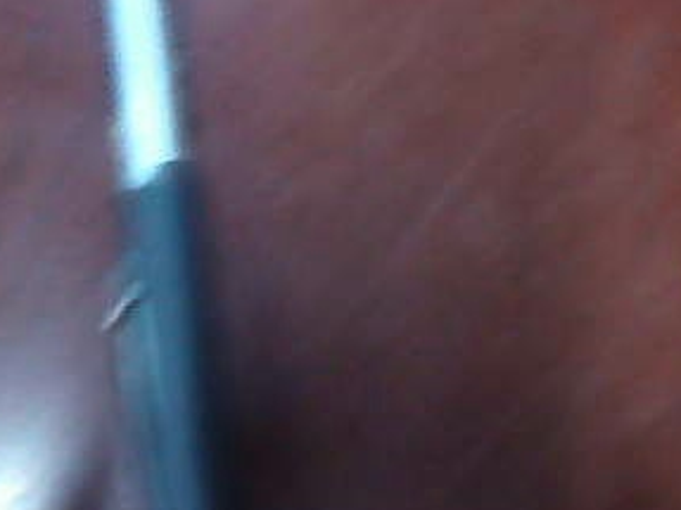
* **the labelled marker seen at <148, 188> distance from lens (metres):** 0.176
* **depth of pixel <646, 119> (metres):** 0.196
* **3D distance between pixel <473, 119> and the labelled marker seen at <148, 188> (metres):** 0.059
